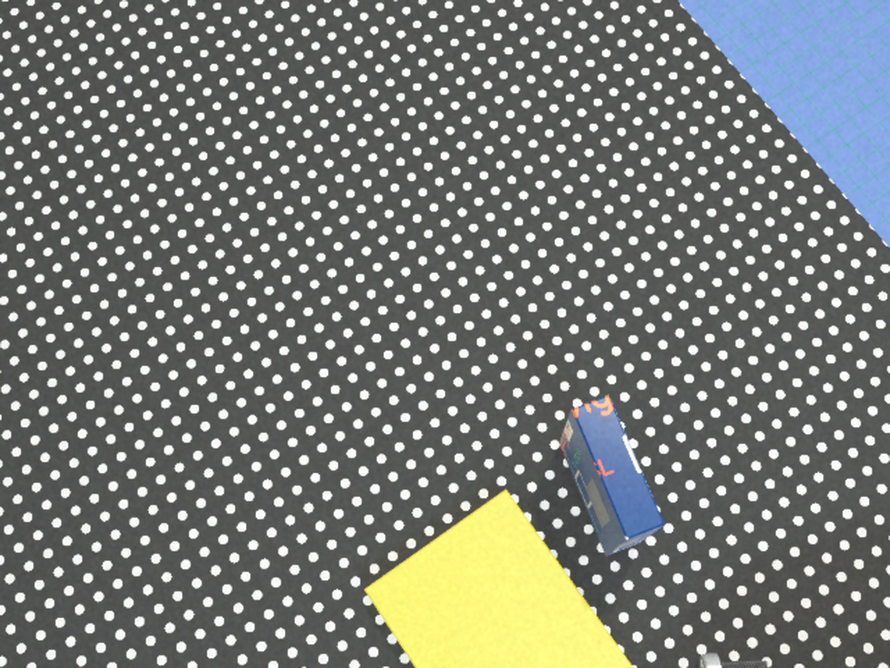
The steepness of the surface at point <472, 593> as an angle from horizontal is 0 degrees.
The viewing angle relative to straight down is 16 degrees.
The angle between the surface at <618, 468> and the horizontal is 0 degrees.
